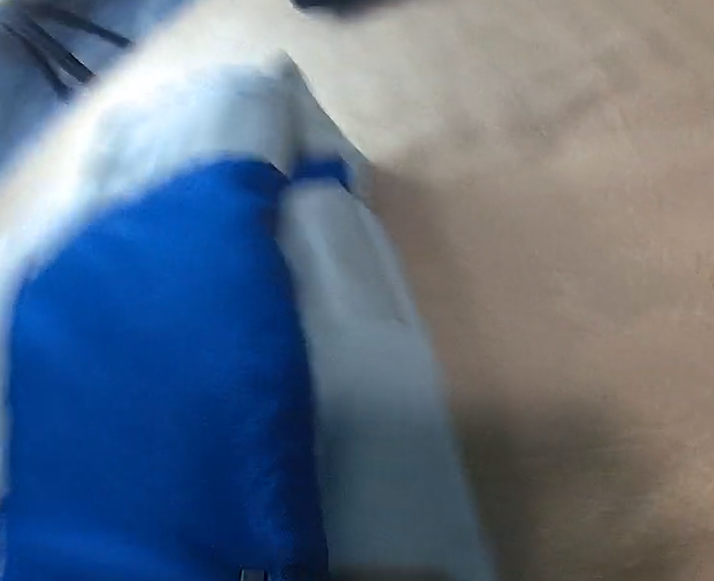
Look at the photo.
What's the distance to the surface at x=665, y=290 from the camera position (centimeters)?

The surface at x=665, y=290 sits about 15 centimeters away.

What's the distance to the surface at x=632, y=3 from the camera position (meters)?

0.21 meters from the camera.

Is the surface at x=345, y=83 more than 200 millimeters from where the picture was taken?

Yes.

